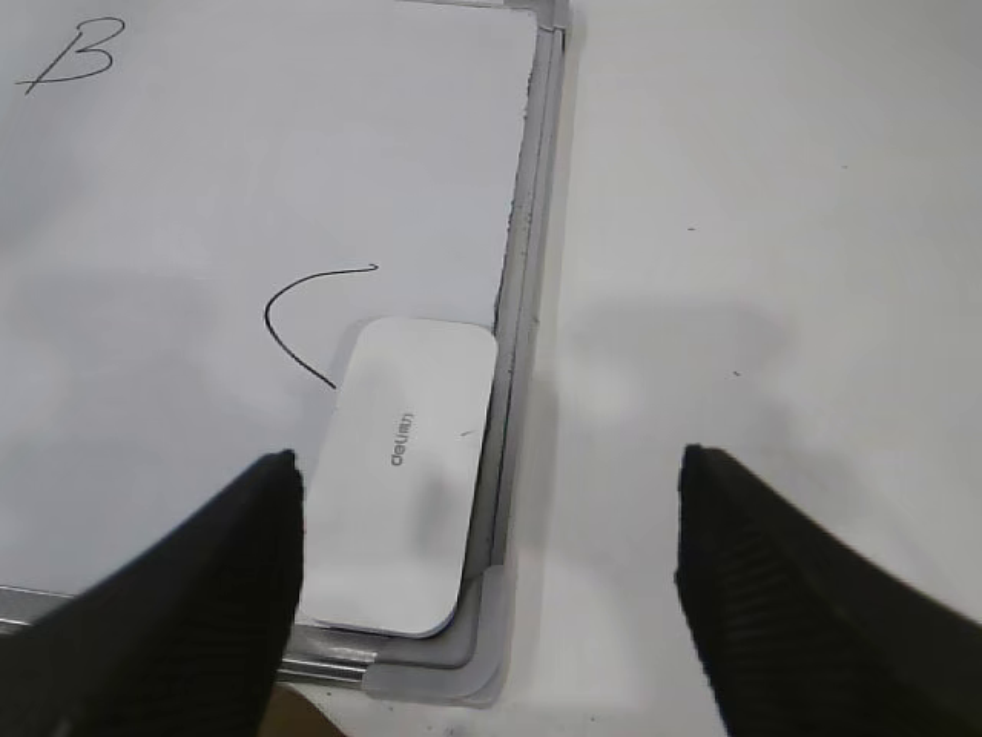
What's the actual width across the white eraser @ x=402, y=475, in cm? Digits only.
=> 6.2
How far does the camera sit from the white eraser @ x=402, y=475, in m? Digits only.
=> 0.290
